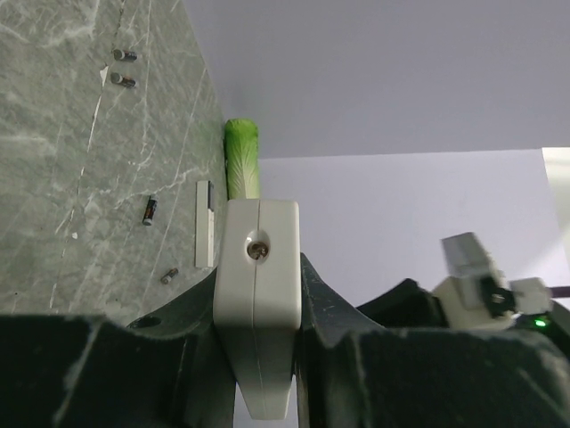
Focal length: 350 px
1. Find the depth of the surface at x=454, y=191. Give it in centimetres. Leave out the unit.
96.4
2. Depth comparison between the surface at x=534, y=305 and the surface at x=127, y=172: which is farther?
surface at x=127, y=172
3. Okay, the surface at x=376, y=415 versus the surface at x=159, y=13: which one's closer to the camera?
surface at x=376, y=415
4. Need depth of the surface at x=136, y=144 from the camera. Give it in centimetres. Leave out the unit.
40.0
5. Checking: how far is the surface at x=80, y=255 from my camera right now? Give it in centimetres. Leave out the unit.
29.4
